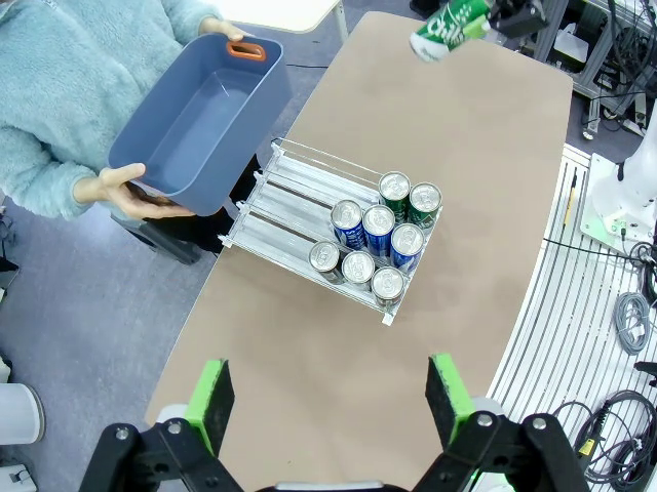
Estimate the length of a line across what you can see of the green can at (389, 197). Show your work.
Actual size ≈ 4.5 cm
Edges: (380, 197), (408, 197)
Apparent size = 408 - 380 = 28 px
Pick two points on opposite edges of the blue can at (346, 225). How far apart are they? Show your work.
Actual size ≈ 4.4 cm
Edges: (334, 227), (361, 223)
Apparent size = sqrt((361 - 334)^2 + (227 - 223)^2) = 27 px
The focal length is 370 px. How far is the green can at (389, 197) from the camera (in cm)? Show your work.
Distance from the camera = focal length * actual size / apparent size = 370 * 4.5 / 28 = 59.5 cm
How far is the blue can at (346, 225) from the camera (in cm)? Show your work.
Distance from the camera = focal length * actual size / apparent size = 370 * 4.4 / 27 = 60.3 cm
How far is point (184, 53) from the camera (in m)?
0.55
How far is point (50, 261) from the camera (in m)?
1.88
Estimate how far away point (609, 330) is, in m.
0.70
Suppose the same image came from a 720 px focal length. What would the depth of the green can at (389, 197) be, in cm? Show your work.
Distance from the camera = focal length * actual size / apparent size = 720 * 4.5 / 28 = 115.7 cm
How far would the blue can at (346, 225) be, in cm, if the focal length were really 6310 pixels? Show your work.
Distance from the camera = focal length * actual size / apparent size = 6310 * 4.4 / 27 = 1028.3 cm
